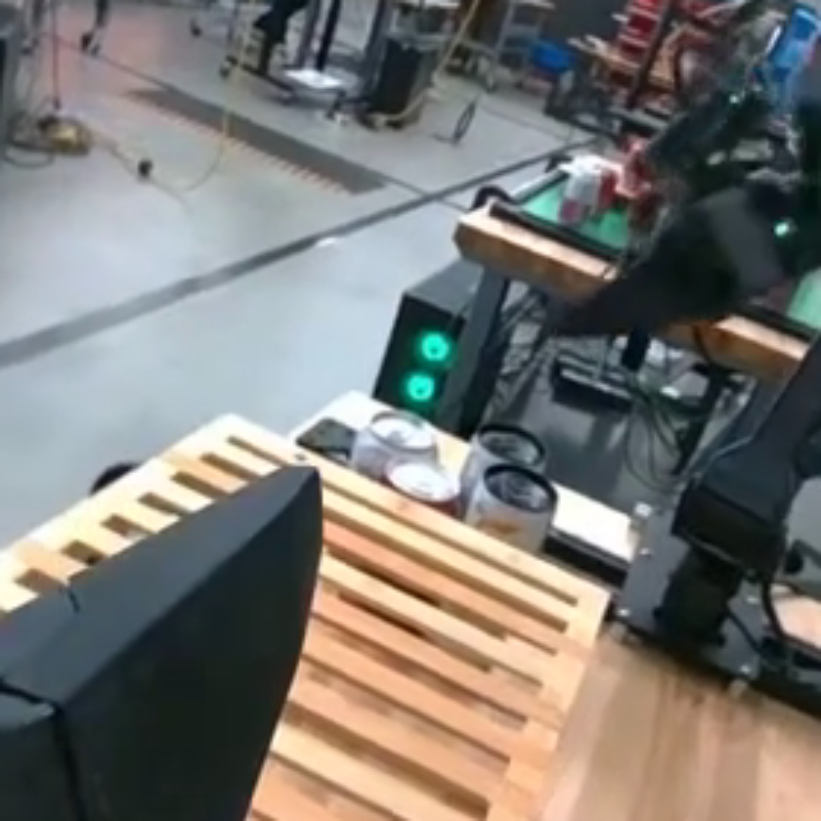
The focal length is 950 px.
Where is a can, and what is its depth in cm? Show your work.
Location: (511, 508)
Opposite edges: (476, 486), (549, 518)
Apparent span = sqrt((549 - 476)**2 + (518 - 486)**2) = 80 px
Actual span ~ 5.4 cm
Depth = focal length * actual span / apparent span = 950 * 5.4 / 80 = 64.1 cm
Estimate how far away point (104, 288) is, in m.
2.970
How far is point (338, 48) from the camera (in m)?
5.901
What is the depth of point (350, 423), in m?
0.945
